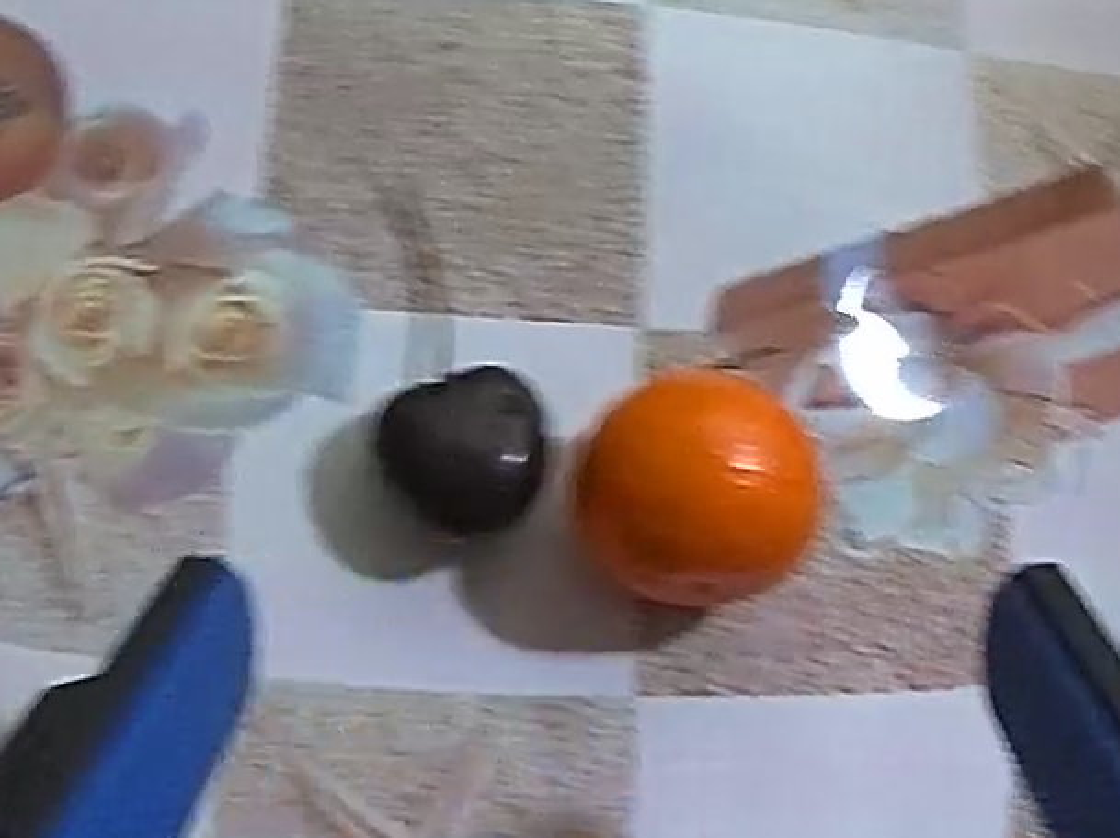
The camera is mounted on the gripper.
What's the 3D distance the orange at column 696, row 498 to the dark fruit at column 460, row 441? 3.5 centimeters.
Before I pick it up, is the dark fruit at column 460, row 441 wider than 1 centimeter? Write 1 for yes and 0 for no. 1
Judging by the image, how wide do you think the orange at column 696, row 498 is? 3.5 centimeters.
